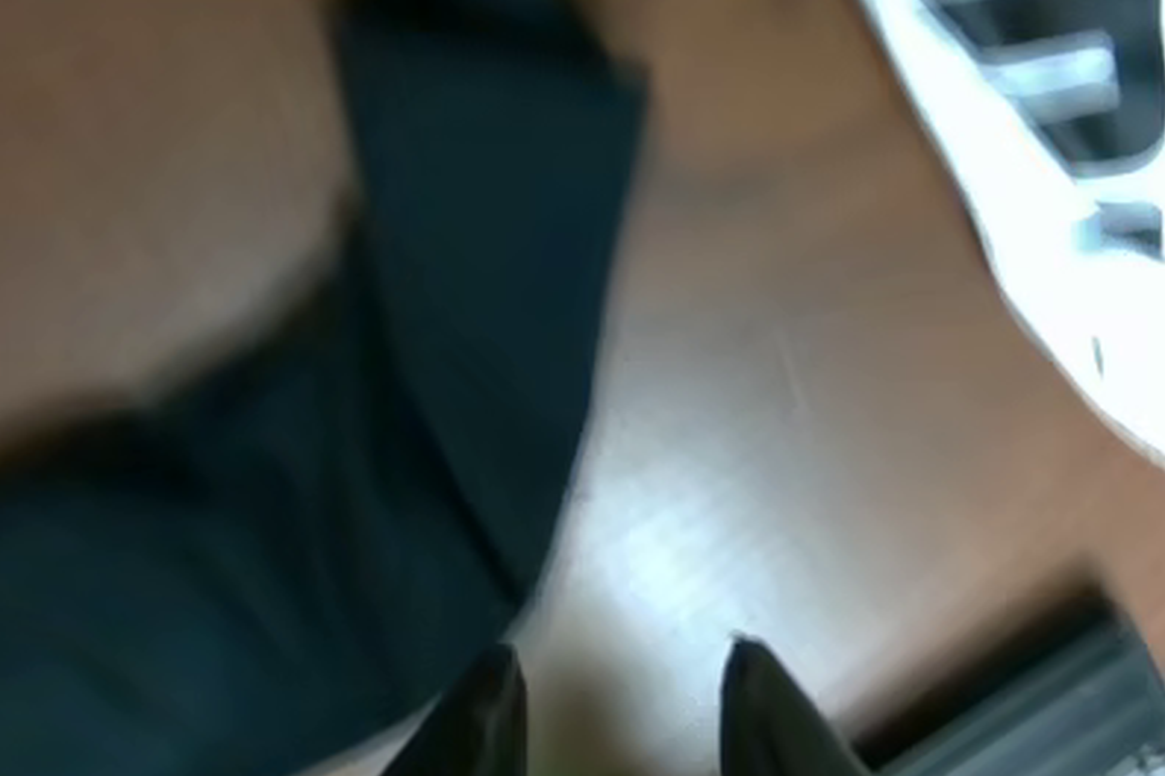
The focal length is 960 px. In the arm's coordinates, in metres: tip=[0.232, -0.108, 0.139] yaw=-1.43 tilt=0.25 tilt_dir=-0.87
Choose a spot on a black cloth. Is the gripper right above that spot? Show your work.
Black cloth: at (148, 618)
Where the gripper would land: (494, 333)
Error right in the picture ≈ -0.091 m
Error up in the picture ≈ -0.072 m
Picture right, in the arm's axes = (cos(yaw), sin(yaw)) = (cos(-1.43), sin(-1.43)) = (0.140, -0.990)
Picture up, in the arm's axes = (-sin(yaw), cos(yaw)) = (0.990, 0.140)
Move = error right × picture right + error up × picture up = -0.091 × (0.140, -0.990) + (-0.072) × (0.990, 0.140) = (-0.084, 0.080) m
Target = tip + move = (0.232, -0.108) + (-0.084, 0.080) = (0.148, -0.028) m
Length of the move = √((-0.084)² + 0.080²) = 0.116 m
Lined up (within 0.02 m)? 0.116 ≥ 0.02, so no
